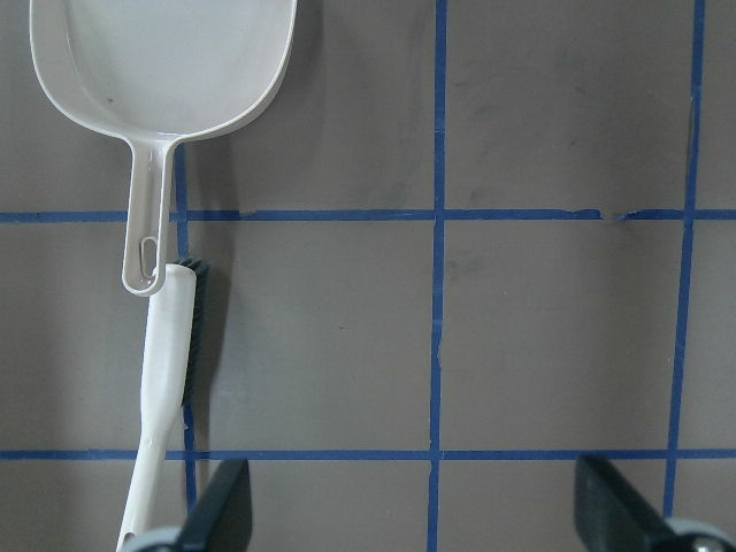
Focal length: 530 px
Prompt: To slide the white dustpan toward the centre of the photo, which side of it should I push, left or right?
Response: left

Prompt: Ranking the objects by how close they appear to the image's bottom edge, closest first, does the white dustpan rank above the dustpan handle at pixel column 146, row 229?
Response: no

